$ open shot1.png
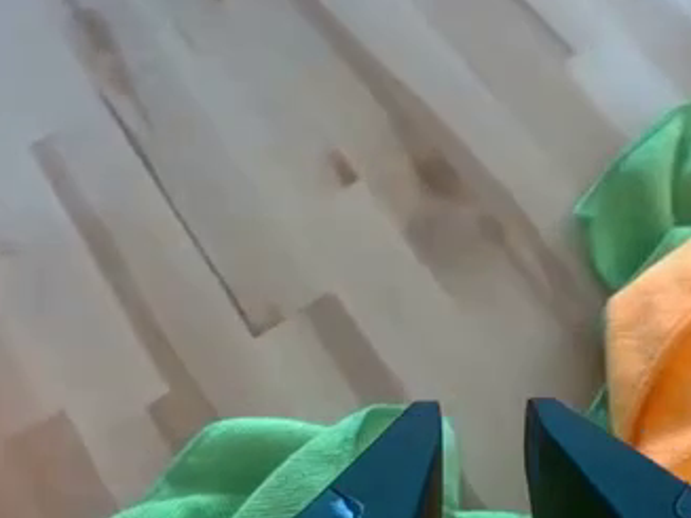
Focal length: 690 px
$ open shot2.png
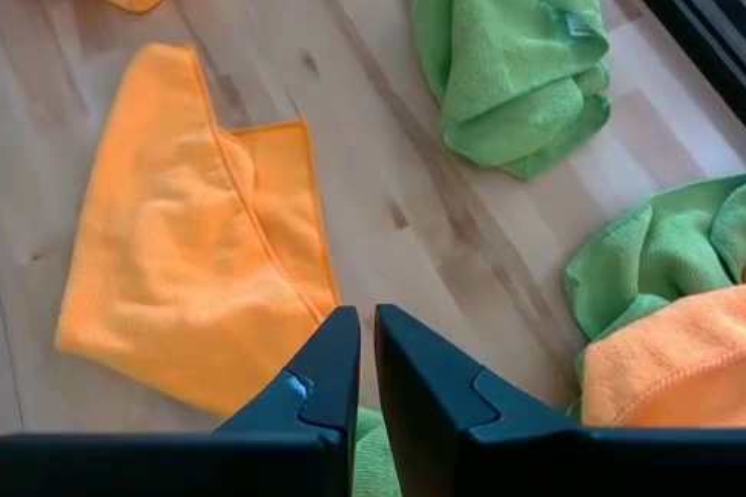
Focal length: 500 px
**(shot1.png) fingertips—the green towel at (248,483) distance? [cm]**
Approx. 21.0 cm

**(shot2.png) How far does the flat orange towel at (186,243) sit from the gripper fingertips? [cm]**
Approx. 25.2 cm

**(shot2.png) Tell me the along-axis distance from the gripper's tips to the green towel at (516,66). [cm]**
Approx. 27.1 cm

